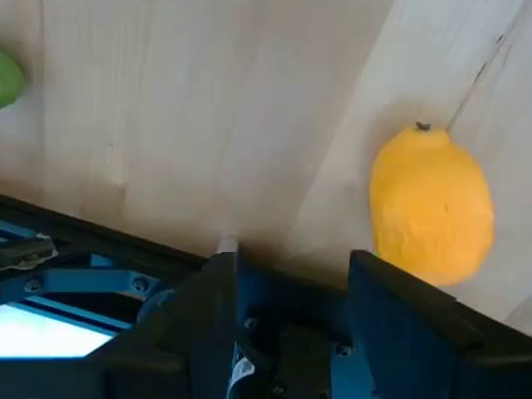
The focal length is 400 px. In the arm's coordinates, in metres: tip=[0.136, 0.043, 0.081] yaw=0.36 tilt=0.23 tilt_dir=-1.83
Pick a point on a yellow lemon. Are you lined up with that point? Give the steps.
Yellow lemon: at (432, 220)
Going straight down, the gripper lands at: (297, 141)
Offset right in the picture ≈ 0.055 m
Offset up in the picture ≈ -0.013 m
Picture right, in the arm's axes = (cos(yaw), sin(yaw)) = (cos(0.36), sin(0.36)) = (0.936, 0.352)
Picture up, in the arm's axes = (-sin(yaw), cos(yaw)) = (-0.352, 0.936)
Move = offset right × picture right + offset up × picture up = 0.055 × (0.936, 0.352) + (-0.013) × (-0.352, 0.936) = (0.056, 0.007) m
Target = tip + move = (0.136, 0.043) + (0.056, 0.007) = (0.192, 0.050) m
Distance to move = √(0.056² + 0.007²) = 0.056 m
Lined up (within 0.02 m)? 0.056 ≥ 0.02, so no
